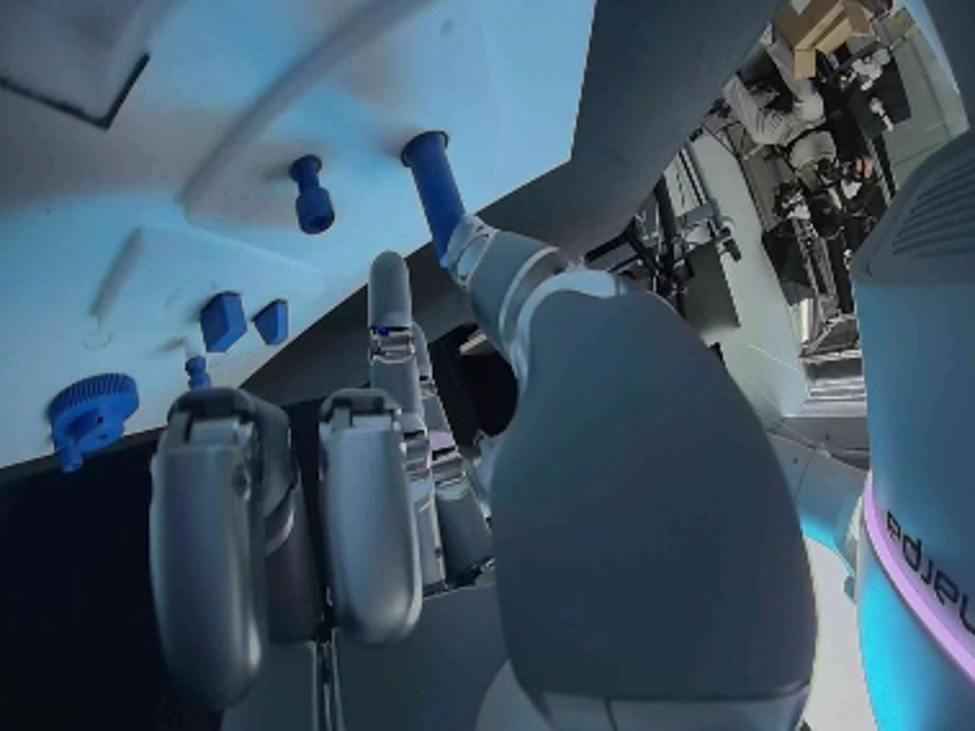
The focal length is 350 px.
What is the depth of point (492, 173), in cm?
19.6
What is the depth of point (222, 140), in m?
0.077
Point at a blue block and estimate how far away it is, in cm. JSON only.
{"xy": [222, 317], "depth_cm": 13.2}
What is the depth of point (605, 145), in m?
0.251
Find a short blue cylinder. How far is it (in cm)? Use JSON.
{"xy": [425, 155], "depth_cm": 13.0}
